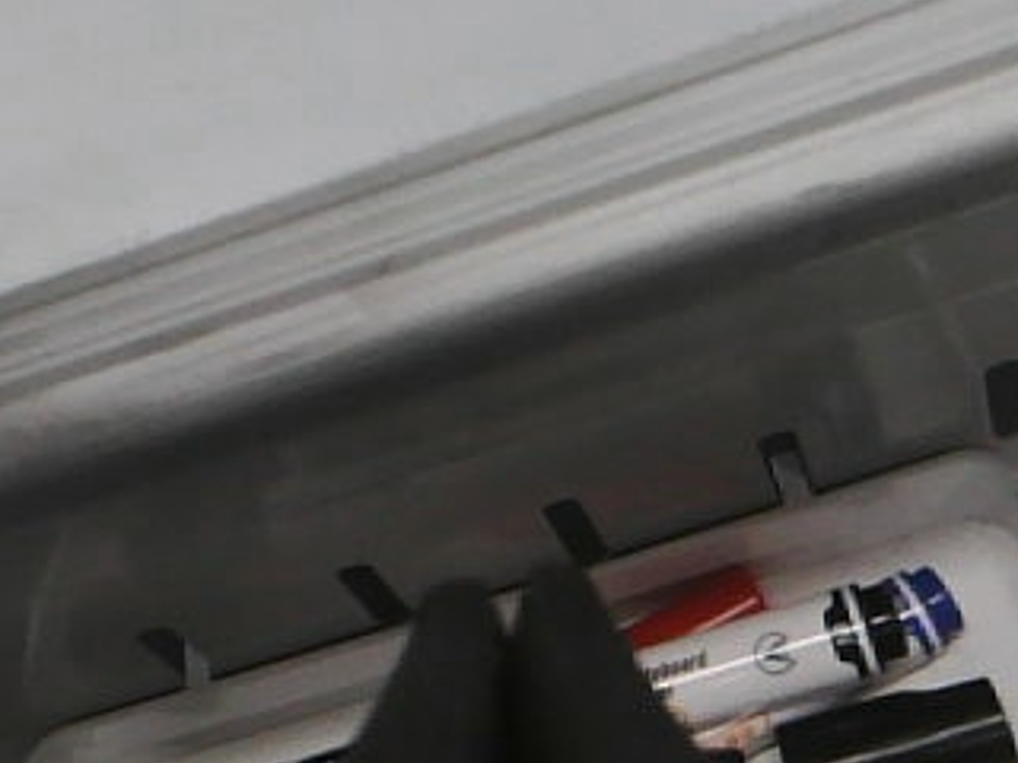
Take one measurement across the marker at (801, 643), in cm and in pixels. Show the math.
Physical size ≈ 1.5 cm
Opposite edges: (789, 606), (817, 691)
Apparent size = √((817 − 789)² + (691 − 606)²) = 89 px
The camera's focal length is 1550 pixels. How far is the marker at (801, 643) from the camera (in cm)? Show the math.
Depth = focal length × physical size / apparent size = 1550 × 1.5 / 89 = 26.1 cm
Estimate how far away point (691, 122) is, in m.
0.155
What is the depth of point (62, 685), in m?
0.304
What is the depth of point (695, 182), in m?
0.154
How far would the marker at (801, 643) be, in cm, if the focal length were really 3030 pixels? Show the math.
Depth = focal length × physical size / apparent size = 3030 × 1.5 / 89 = 51.1 cm
